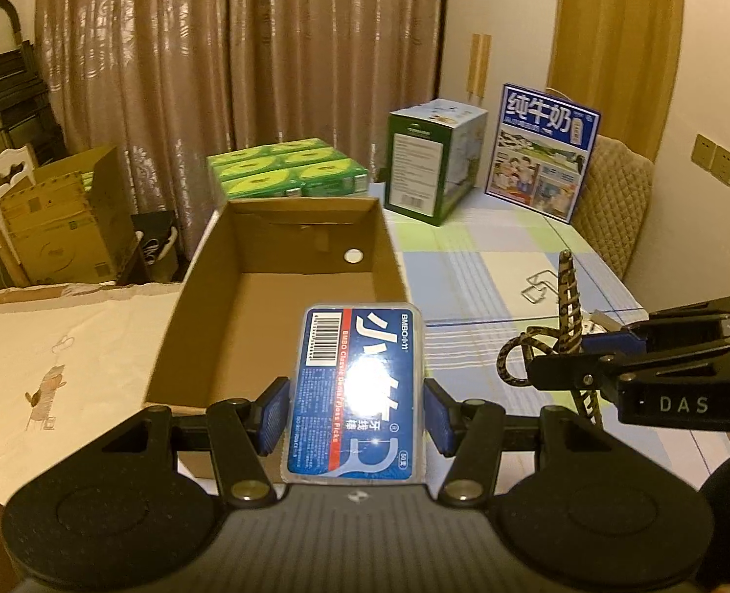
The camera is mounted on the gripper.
- How far back from the lens is the clip at (568,308)? I need it in metres.
- 0.166 m
- How far back from the lens is the green-and-white box at (433,157)? I need it in metres.
- 0.618 m
- How far back from the lens is the open brown cardboard carton at (289,299)? I need it in metres.
- 0.515 m
- How far back from the lens is the blue printed label at (356,392)? I need it in metres.
- 0.140 m
